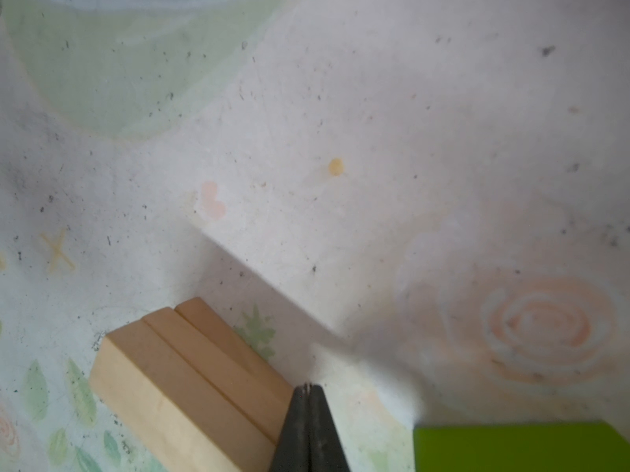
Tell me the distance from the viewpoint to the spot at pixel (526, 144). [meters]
approx. 0.086 meters
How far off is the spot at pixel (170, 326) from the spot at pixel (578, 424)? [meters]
approx. 0.149 meters
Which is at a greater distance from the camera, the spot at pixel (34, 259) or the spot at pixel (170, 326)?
the spot at pixel (34, 259)
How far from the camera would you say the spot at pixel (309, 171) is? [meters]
approx. 0.107 meters
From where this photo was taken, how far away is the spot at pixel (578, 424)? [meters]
approx. 0.086 meters
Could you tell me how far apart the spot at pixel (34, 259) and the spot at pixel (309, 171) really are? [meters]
approx. 0.193 meters
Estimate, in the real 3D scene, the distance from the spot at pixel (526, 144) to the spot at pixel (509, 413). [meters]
approx. 0.086 meters
